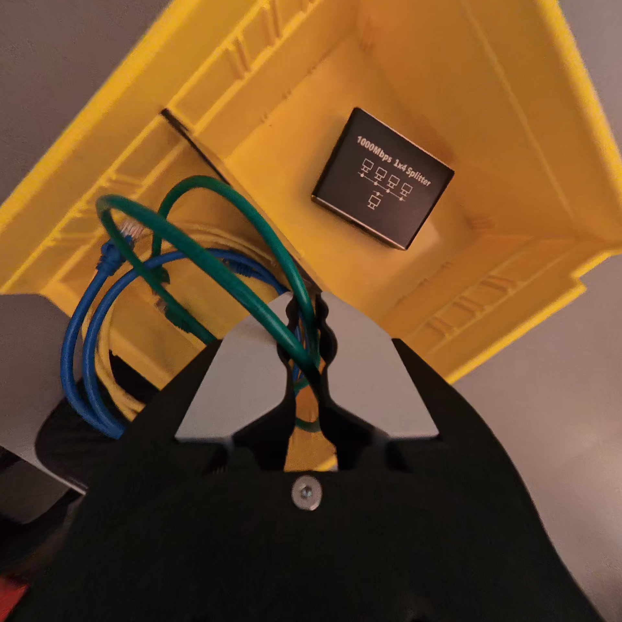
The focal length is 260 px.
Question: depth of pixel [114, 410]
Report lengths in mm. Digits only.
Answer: 241

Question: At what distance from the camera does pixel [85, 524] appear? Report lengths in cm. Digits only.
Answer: 4.9

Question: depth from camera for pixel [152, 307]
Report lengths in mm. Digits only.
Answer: 234

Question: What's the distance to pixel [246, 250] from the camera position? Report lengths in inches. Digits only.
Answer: 8.2

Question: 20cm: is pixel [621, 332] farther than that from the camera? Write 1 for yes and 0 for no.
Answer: 1

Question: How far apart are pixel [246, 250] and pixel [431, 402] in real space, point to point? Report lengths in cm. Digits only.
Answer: 17.8

